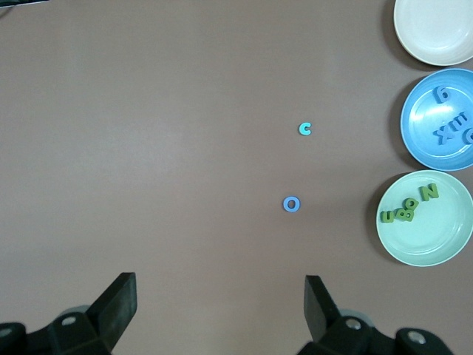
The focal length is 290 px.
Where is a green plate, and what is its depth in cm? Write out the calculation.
Location: (427, 240)
Endpoints: (424, 170), (424, 265)
Apparent size = 265 − 170 = 95 px
True size ≈ 19.8 cm
Depth = focal length × true size ÷ apparent size = 290 × 19.8 ÷ 95 = 60.4 cm
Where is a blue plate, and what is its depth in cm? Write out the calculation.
Location: (437, 110)
Endpoints: (436, 72), (436, 169)
Apparent size = 169 − 72 = 97 px
True size ≈ 19.2 cm
Depth = focal length × true size ÷ apparent size = 290 × 19.2 ÷ 97 = 57.4 cm
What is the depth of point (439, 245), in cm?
59.2
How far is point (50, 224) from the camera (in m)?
0.611
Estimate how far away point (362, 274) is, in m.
0.611
